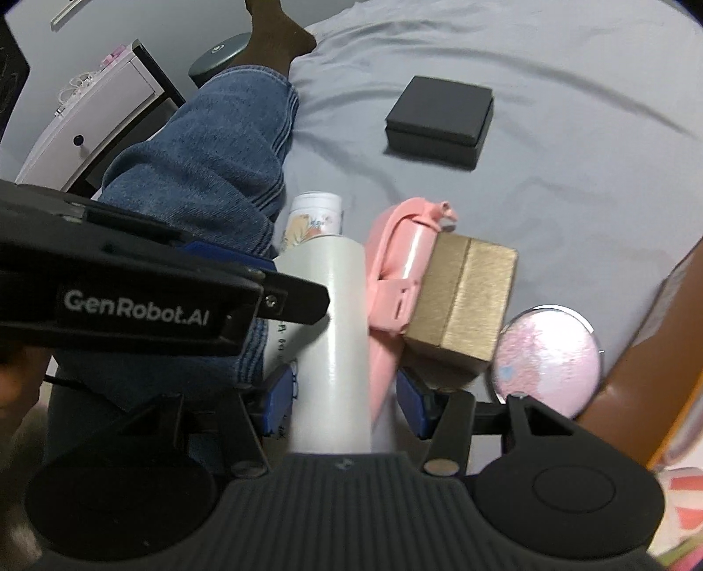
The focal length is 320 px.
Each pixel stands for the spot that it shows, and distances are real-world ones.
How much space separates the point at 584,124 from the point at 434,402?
0.260m

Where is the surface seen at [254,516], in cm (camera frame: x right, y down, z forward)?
(-1.4, 3.3, 4.0)

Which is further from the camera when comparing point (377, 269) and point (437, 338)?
point (377, 269)

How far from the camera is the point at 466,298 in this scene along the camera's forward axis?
0.431 feet

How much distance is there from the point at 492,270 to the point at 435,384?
7.1 cm

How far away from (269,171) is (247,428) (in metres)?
0.195

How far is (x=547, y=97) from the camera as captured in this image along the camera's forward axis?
8.04 inches

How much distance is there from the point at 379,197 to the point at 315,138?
0.326 ft

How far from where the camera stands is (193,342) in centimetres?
8.4

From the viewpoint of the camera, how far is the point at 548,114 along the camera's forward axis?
0.198m

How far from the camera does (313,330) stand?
127 mm

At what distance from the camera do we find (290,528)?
0.039 metres

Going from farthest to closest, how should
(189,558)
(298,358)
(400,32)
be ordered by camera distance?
(400,32) > (298,358) > (189,558)

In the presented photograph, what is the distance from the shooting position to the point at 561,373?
139 mm

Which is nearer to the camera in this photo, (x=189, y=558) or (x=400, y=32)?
(x=189, y=558)

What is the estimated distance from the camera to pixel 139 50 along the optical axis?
431 mm

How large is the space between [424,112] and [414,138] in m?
0.020

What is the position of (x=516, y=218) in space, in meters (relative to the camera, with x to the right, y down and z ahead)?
(0.106, -0.050, 0.182)

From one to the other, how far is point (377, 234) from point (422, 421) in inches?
4.76

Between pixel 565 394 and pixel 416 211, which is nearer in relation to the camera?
pixel 565 394

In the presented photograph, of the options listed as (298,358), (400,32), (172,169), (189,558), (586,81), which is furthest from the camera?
(400,32)

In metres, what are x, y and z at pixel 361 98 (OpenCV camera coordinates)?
(0.014, -0.185, 0.264)

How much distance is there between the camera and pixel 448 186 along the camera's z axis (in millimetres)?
203
